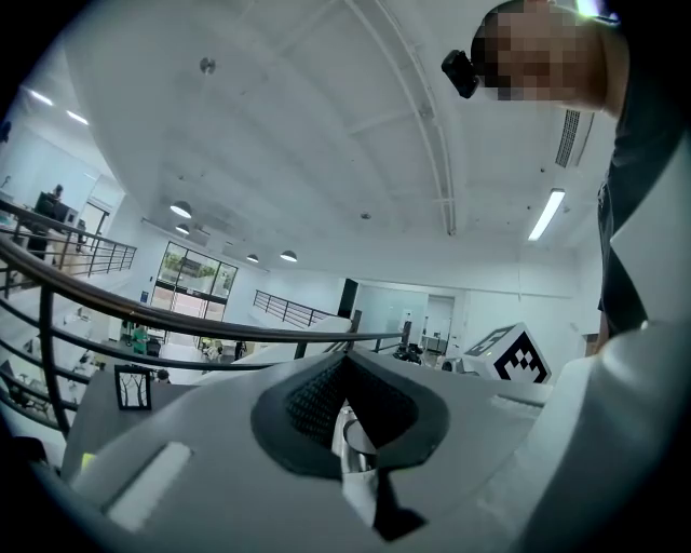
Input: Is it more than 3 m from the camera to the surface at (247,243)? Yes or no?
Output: Yes
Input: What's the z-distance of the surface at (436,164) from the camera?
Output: 192.1 cm from the camera.
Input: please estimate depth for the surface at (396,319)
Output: Close to 524.4 cm.
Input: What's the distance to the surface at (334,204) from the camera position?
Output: Approximately 386.4 cm.
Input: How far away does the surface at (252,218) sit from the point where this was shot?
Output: The depth is 506.6 cm.
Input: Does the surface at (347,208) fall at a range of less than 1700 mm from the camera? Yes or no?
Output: No
